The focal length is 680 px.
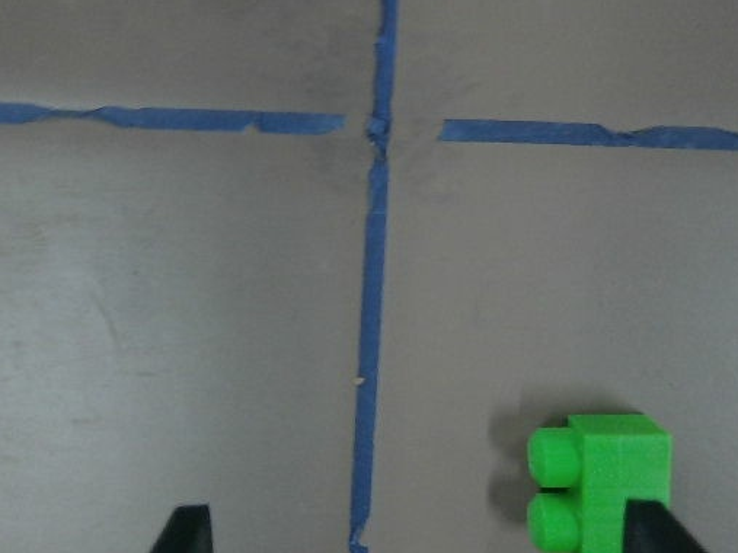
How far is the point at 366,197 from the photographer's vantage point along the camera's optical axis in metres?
0.318

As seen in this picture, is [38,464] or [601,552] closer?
[601,552]

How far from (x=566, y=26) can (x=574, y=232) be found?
0.305 ft

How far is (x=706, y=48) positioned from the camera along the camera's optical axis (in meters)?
0.305

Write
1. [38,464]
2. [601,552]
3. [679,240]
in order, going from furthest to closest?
[38,464] → [679,240] → [601,552]

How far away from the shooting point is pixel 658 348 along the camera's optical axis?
32.1cm

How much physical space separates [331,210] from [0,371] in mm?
185

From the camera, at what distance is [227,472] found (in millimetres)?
337

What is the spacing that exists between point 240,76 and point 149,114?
47 millimetres

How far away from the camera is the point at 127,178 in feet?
1.054

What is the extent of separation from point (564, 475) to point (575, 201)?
12.4 cm

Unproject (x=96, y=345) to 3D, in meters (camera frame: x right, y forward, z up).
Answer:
(-0.134, 0.332, -0.034)

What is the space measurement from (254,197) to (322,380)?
94 millimetres

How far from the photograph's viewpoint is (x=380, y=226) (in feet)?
1.047

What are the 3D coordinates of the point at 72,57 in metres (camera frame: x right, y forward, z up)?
(-0.140, 0.316, 0.103)

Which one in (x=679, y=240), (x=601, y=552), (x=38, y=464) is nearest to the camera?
(x=601, y=552)

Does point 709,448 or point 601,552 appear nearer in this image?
point 601,552

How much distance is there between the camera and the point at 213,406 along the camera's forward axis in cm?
33.3

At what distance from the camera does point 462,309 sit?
1.057 ft

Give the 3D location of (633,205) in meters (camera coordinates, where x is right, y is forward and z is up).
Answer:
(0.123, 0.314, 0.033)

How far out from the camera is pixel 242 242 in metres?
0.323

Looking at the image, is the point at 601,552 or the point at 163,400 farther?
the point at 163,400

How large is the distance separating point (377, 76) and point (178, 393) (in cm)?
18.1
